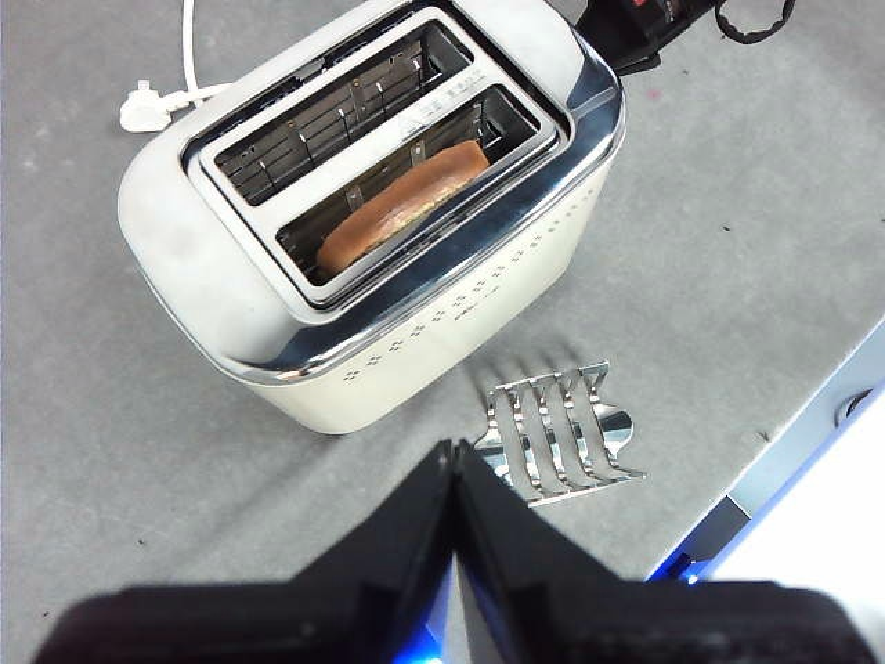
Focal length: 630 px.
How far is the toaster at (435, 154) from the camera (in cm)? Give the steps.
True size ≈ 24.5 cm
Endpoints: (188, 337), (586, 43)
Apparent size = √((586 − 188)² + (337 − 43)²) = 495 px
Depth = focal length × true size ÷ apparent size = 630 × 24.5 ÷ 495 = 31.2 cm
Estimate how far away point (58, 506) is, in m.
0.434
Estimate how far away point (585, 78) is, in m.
0.319
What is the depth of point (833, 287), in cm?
48.0
